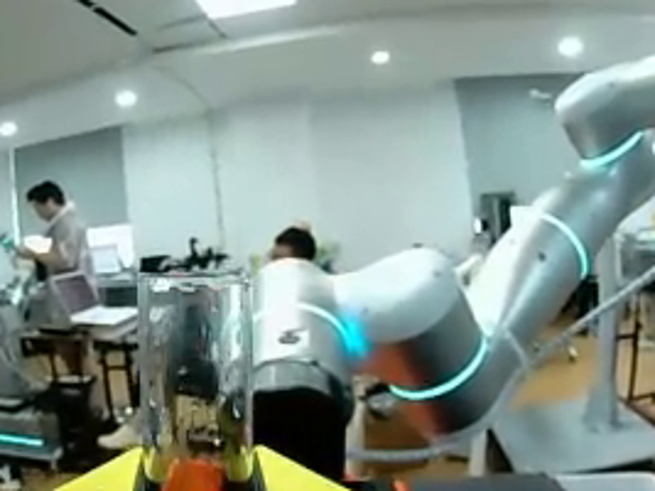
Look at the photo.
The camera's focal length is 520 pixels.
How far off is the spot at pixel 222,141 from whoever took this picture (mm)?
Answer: ~5352 mm.
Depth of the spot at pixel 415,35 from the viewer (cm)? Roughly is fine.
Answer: ~390 cm.
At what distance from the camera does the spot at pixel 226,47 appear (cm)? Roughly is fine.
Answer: ~373 cm.
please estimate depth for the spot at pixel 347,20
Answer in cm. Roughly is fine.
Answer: ~365 cm.
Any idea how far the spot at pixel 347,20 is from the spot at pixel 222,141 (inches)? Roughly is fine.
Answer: ~87 in.
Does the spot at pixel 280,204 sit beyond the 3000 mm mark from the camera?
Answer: Yes.
